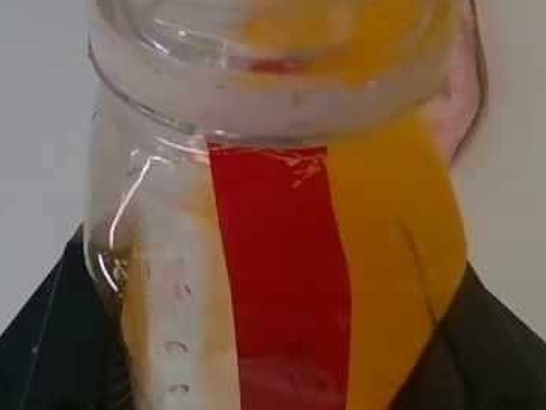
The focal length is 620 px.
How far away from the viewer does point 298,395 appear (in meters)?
0.069

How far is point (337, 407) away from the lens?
7.0 cm

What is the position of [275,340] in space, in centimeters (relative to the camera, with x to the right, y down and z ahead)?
(0.0, 1.4, 6.6)

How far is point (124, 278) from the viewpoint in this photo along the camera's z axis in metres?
0.070

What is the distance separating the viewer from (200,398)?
71 mm

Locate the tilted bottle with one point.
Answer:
(278, 247)

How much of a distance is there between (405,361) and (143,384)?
30mm

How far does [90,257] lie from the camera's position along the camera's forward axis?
72 mm

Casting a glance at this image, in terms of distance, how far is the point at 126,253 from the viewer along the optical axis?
0.071 meters

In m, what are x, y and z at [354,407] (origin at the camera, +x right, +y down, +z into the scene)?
(0.009, 0.022, 0.071)

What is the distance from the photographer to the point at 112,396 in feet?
0.215

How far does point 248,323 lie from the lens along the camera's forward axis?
66 millimetres

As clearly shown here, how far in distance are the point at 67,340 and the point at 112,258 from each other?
0.012m
